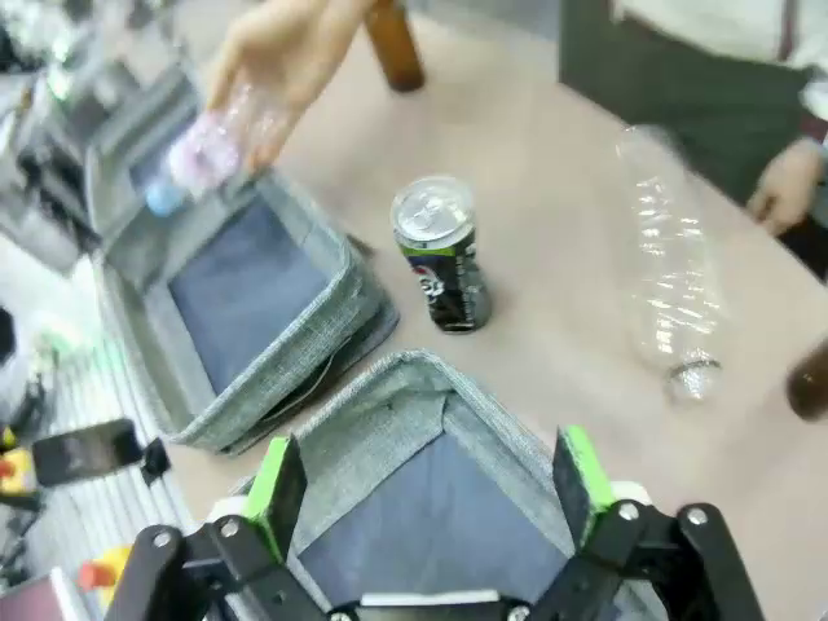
the dark can physical width: 0.047 m
